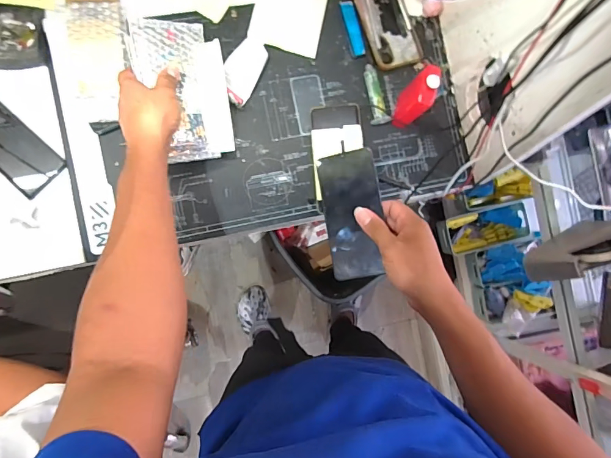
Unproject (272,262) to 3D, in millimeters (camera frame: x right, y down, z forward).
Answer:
(-114, 116, 1345)

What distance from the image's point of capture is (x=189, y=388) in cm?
127.1

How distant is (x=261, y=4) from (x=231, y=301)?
37.80 inches

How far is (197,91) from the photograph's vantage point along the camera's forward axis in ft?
1.74

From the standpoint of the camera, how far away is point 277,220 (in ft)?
1.93

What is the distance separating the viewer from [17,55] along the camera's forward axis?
0.53 meters

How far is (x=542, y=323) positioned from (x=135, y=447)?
106.3 cm

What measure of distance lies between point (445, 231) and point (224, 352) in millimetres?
806

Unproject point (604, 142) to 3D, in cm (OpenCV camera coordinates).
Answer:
(64.5, -18.7, 84.5)

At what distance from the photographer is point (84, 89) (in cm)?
54.0

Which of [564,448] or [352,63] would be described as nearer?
[564,448]

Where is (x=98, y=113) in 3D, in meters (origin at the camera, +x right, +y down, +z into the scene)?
(-0.289, -0.161, 0.546)

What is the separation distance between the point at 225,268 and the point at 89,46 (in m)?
0.88

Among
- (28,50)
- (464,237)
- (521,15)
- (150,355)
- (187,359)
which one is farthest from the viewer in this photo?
(187,359)

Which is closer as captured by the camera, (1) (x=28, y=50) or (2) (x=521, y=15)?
(2) (x=521, y=15)

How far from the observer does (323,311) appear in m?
1.35

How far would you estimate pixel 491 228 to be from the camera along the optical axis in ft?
3.59

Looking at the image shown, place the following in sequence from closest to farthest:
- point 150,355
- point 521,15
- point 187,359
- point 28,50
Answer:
point 150,355, point 521,15, point 28,50, point 187,359

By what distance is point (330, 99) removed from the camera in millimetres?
602

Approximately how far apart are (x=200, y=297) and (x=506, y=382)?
108.8cm

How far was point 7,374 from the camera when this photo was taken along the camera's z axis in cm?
53.0

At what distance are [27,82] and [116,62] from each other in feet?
0.60

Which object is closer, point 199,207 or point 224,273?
point 199,207
